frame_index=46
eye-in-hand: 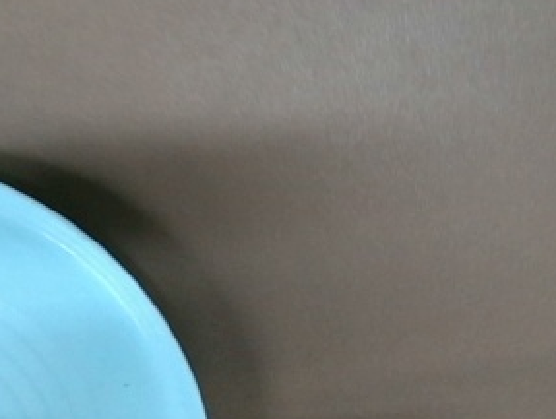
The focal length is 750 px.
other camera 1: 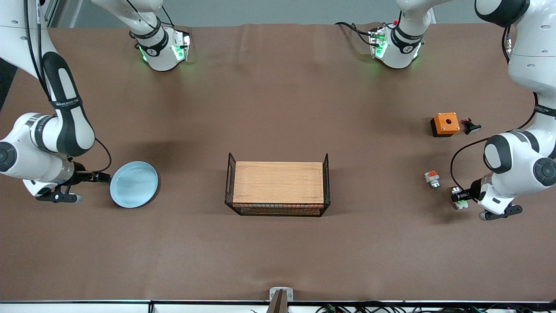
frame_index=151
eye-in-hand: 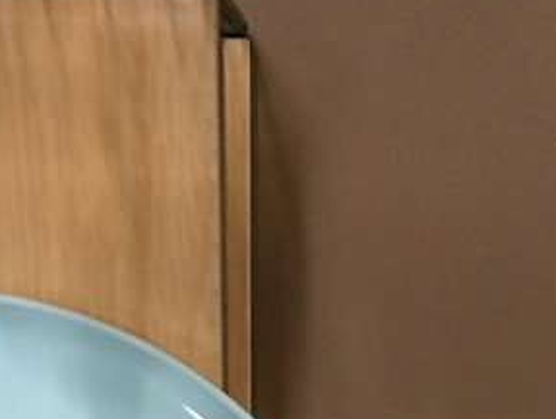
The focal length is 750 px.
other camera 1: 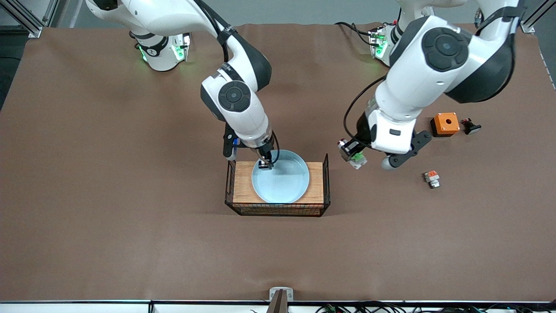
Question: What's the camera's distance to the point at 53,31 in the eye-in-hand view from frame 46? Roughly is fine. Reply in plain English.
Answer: Roughly 21 cm from the viewpoint.

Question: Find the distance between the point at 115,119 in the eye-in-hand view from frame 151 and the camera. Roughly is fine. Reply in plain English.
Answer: Maybe 16 cm.

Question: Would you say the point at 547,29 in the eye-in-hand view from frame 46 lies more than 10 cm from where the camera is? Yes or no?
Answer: Yes

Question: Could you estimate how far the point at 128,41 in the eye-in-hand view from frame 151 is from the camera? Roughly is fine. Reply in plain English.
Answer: 16 cm.

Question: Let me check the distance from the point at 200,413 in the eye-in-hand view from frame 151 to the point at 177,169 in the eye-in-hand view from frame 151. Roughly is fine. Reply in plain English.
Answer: Looks like 6 cm.

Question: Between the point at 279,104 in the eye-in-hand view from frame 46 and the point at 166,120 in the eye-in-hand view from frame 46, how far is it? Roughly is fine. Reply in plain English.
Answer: Approximately 3 cm.

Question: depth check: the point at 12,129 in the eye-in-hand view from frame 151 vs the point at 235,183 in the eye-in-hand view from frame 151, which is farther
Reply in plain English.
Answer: The point at 235,183 in the eye-in-hand view from frame 151 sits farther back.

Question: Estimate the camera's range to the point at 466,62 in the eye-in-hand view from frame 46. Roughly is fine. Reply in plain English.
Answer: Roughly 21 cm from the viewpoint.

